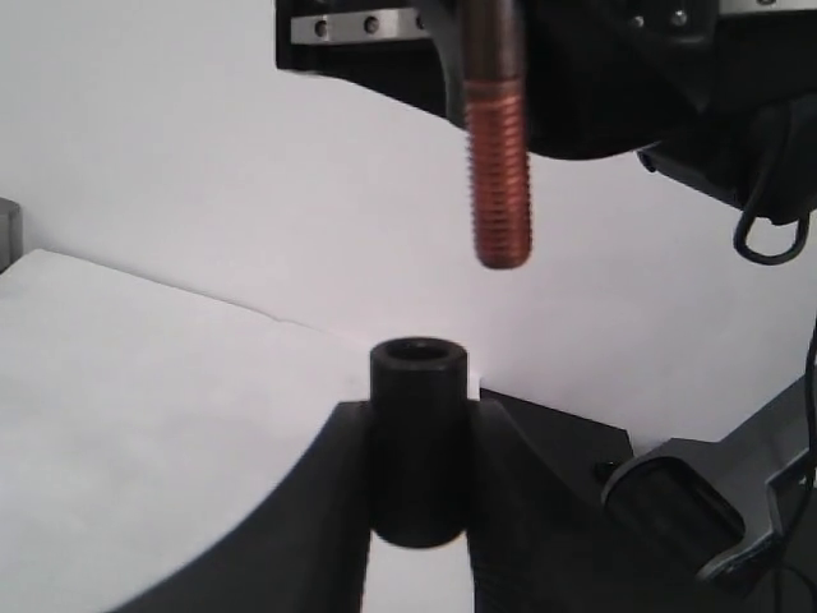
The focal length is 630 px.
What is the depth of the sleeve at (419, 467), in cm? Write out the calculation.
Real span ≈ 3.6 cm
Edges: (418, 548), (422, 337)
Apparent span = √((422 - 418)² + (548 - 337)²) = 211 px
Depth = focal length × real span / apparent span = 630 × 3.6 / 211 = 10.7 cm
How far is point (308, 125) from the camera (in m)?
0.662
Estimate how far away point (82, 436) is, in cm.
55.1
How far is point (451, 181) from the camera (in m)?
0.665
